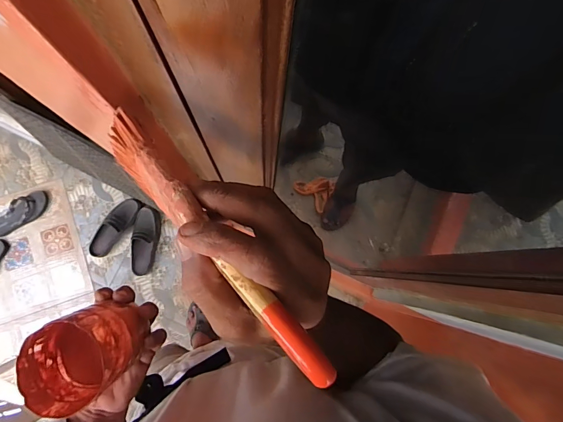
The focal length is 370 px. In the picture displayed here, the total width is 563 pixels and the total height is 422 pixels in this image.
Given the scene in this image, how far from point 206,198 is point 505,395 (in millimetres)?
607

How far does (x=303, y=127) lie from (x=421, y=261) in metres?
0.686

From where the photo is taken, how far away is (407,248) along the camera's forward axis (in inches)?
58.95

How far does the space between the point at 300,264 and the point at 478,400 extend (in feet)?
0.776

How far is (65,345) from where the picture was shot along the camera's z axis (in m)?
0.411

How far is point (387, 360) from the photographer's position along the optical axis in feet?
1.277

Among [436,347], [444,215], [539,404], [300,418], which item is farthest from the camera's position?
[444,215]

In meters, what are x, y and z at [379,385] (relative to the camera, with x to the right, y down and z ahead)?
(0.095, 0.170, 0.358)

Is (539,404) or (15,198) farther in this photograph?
(15,198)

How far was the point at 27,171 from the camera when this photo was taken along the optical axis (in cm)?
152.3

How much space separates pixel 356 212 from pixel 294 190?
279 mm

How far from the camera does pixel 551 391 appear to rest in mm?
517

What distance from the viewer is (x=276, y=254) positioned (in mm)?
217

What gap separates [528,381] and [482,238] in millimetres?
1071

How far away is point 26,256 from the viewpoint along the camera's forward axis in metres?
1.480

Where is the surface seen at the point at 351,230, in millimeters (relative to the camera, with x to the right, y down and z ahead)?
(302, 86, 1583)

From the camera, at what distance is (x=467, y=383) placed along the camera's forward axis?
355mm

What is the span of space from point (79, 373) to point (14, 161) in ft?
4.828

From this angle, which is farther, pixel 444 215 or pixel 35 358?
pixel 444 215

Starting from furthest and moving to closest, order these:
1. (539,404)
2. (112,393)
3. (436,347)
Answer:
(436,347), (539,404), (112,393)

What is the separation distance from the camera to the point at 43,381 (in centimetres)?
36.4

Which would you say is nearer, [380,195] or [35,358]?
[35,358]

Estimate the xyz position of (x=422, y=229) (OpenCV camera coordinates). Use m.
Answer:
(0.539, 0.073, 1.412)
